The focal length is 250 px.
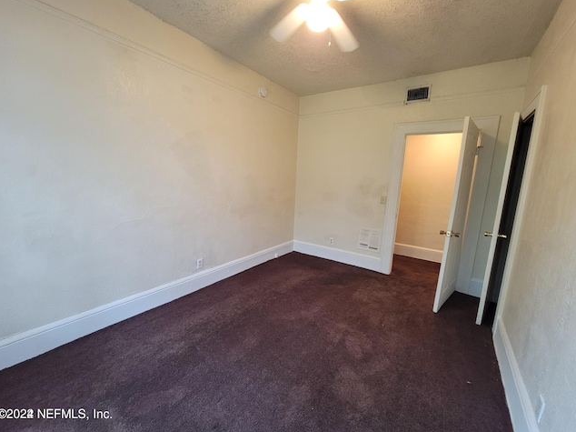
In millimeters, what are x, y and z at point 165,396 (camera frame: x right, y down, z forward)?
(-781, 1149, 1586)

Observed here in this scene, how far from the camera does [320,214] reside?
431 cm

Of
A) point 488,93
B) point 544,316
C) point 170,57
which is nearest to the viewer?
point 544,316

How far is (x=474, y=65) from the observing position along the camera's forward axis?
2.89 metres

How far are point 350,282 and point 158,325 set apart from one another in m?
2.33

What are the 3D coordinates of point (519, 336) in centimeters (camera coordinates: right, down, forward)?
(156, 82, 169)

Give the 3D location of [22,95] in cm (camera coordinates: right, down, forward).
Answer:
(-176, -80, 164)

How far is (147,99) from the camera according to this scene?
227 cm

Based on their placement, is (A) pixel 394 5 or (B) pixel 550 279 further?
(A) pixel 394 5

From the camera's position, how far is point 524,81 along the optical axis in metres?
2.67

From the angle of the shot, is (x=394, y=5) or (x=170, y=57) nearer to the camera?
(x=394, y=5)

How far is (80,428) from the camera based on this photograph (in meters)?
1.37

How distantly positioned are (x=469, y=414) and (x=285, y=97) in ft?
13.4

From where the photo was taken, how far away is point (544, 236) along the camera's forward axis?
152cm

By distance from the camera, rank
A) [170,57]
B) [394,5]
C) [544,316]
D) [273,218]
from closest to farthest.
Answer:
[544,316] → [394,5] → [170,57] → [273,218]

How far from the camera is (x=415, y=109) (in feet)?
10.9

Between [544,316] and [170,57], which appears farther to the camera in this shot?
[170,57]

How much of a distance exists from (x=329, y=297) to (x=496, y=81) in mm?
3100

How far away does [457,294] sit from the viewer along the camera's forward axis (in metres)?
3.19

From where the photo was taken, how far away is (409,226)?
4.66m

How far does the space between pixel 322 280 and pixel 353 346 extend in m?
1.32

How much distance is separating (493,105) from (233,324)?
373cm

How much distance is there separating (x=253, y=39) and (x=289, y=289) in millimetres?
2792
